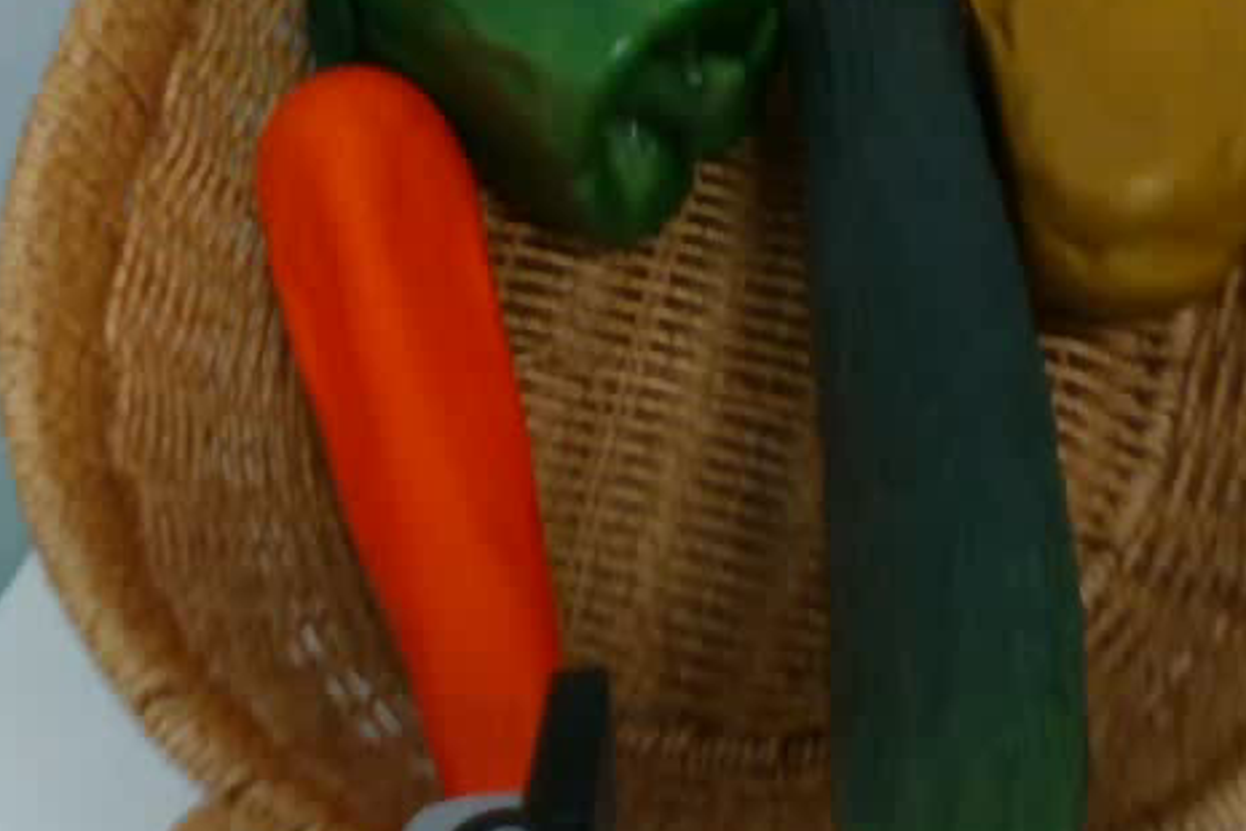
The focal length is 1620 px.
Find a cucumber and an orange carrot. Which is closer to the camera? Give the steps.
Cucumber: at (931, 416), depth ≈ 25.9 cm
Orange carrot: at (411, 446), depth ≈ 28.6 cm
Comparison: 25.9 < 28.6
Closer to the camera: cucumber
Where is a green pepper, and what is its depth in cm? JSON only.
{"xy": [572, 30], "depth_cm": 30.5}
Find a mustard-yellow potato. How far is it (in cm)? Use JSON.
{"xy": [1129, 92], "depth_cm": 29.9}
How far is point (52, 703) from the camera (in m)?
0.37
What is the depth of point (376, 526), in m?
0.28
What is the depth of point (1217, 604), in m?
0.30
